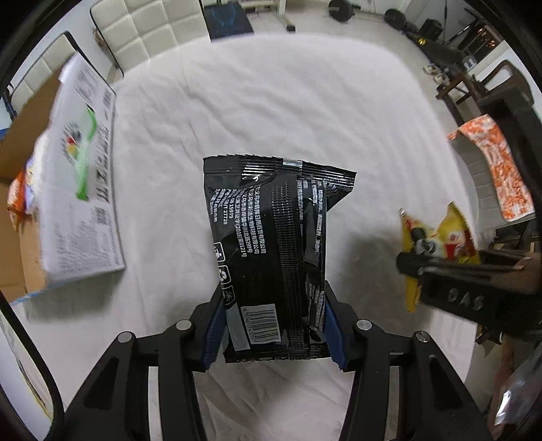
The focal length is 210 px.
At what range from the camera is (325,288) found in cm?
10.7

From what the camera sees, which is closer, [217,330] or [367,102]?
[217,330]

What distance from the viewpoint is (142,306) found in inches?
7.48

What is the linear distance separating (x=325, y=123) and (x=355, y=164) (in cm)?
5.8

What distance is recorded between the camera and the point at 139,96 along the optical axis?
19.3cm

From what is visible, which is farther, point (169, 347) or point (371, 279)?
point (371, 279)

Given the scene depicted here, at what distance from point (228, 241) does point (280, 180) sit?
0.037m

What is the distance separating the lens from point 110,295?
0.188 meters

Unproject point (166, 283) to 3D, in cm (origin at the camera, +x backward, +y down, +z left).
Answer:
(-19.4, 5.6, 11.0)

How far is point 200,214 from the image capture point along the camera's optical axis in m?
0.202

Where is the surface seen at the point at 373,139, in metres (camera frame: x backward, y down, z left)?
(-0.213, -0.109, -0.123)

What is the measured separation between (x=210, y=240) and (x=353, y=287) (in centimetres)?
15.4

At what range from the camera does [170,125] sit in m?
0.199

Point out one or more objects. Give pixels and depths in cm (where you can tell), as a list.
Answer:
- black packet (271, 244): 9.8 cm
- open box (78, 190)

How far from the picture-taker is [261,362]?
0.621 feet

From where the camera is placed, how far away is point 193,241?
200 millimetres

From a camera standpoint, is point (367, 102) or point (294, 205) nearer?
point (294, 205)

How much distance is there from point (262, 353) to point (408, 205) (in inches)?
8.66
